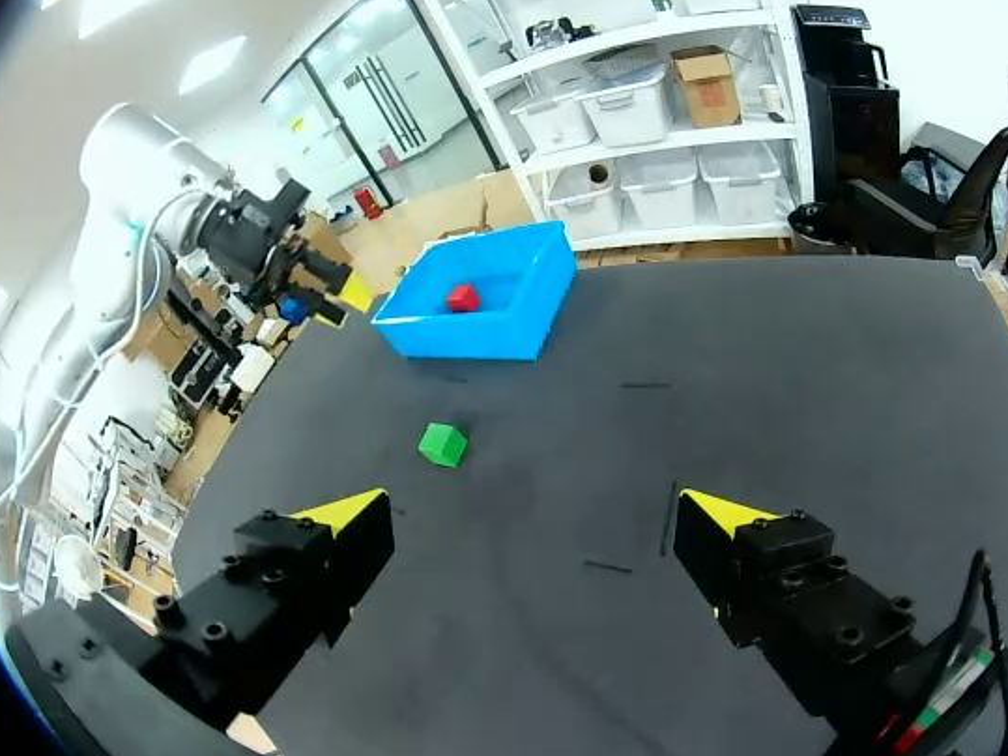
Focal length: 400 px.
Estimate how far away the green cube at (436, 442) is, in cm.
37.6
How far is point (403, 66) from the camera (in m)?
2.70
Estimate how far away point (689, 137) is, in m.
1.13
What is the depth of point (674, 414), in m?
0.31
